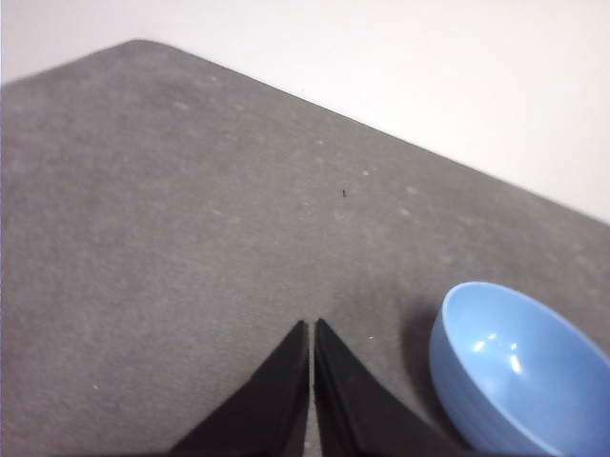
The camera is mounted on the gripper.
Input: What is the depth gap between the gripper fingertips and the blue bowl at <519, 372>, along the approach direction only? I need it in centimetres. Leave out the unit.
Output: 15.4
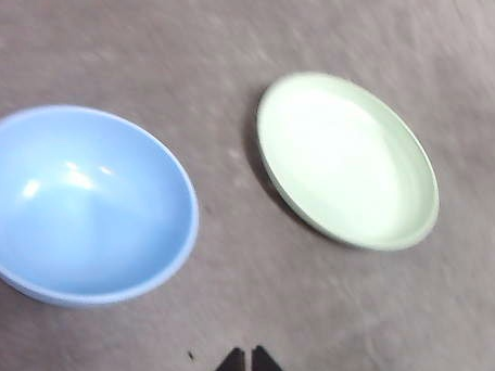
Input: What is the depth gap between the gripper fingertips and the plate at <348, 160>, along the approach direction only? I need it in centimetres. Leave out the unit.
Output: 39.2
